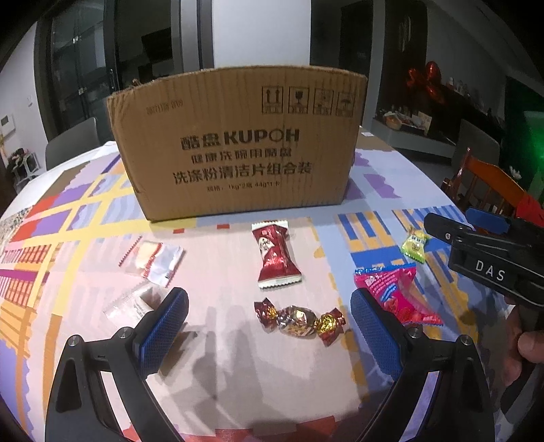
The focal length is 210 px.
Point (239, 103) — depth in centimeters? Digits only.
13.9

how far away is point (178, 161) from the camera in this shot
I need it in centimeters. Digits only.
16.8

So how far is point (441, 183) from point (327, 170) in centimeters? Digits only.
241.6

Point (241, 219) is how far from the camera in centimeters? Digits only.
22.0

Let me know the depth of point (422, 105). I need it in centimeters. Digits only.
167.4

